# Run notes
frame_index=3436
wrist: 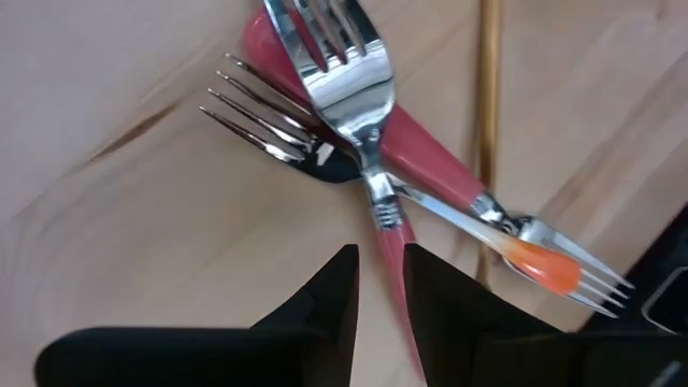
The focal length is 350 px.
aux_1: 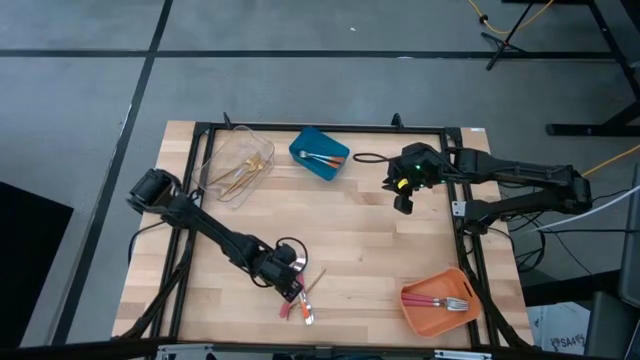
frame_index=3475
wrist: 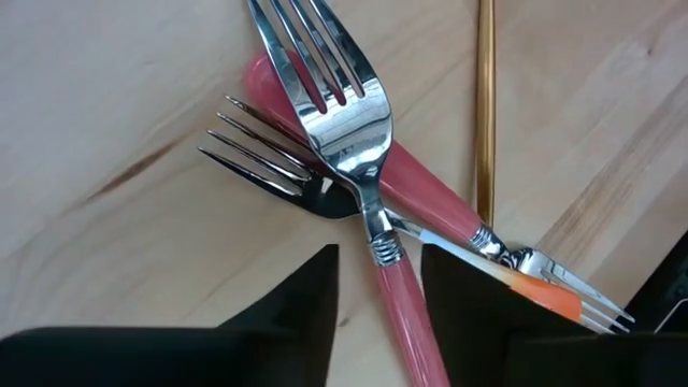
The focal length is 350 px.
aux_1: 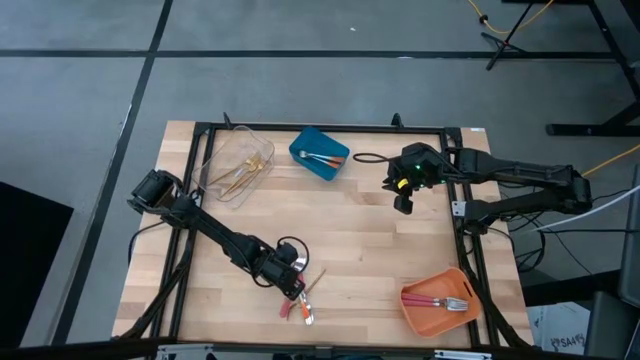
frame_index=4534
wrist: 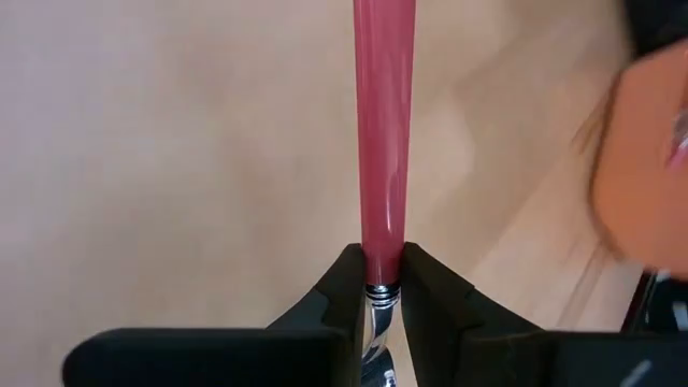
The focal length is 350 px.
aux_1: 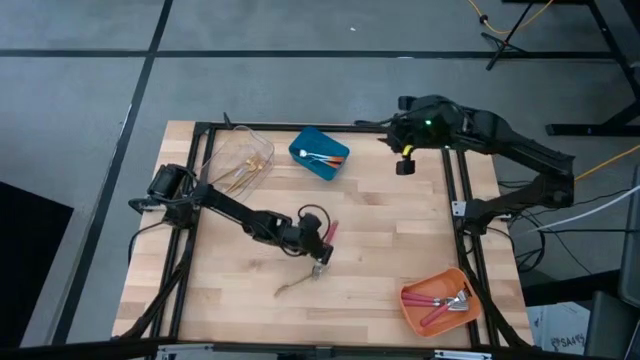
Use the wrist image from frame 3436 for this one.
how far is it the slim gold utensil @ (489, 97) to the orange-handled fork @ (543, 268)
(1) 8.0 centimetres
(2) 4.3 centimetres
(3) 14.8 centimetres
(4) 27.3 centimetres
1
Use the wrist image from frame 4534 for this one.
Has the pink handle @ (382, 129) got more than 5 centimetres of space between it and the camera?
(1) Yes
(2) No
1
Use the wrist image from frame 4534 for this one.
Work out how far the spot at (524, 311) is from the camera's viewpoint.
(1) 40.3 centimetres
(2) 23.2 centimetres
2
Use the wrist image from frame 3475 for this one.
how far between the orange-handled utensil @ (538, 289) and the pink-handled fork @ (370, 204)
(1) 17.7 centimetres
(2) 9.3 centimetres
2
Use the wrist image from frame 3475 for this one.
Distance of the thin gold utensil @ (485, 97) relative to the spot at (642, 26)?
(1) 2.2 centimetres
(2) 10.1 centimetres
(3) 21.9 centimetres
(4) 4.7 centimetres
2
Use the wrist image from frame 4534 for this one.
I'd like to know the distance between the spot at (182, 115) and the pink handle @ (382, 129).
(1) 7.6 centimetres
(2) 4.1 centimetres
1
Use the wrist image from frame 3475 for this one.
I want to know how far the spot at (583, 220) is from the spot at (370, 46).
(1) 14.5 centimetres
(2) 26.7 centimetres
1
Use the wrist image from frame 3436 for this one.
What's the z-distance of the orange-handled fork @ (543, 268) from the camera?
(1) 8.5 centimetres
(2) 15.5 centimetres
2
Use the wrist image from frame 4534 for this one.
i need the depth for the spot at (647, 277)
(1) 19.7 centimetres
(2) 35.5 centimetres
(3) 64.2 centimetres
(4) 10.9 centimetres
2
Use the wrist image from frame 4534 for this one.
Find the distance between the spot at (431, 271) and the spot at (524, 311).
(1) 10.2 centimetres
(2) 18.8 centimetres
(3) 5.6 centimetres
2
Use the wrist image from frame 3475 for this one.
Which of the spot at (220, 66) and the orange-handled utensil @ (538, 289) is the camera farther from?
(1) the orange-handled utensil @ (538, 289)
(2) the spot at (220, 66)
1
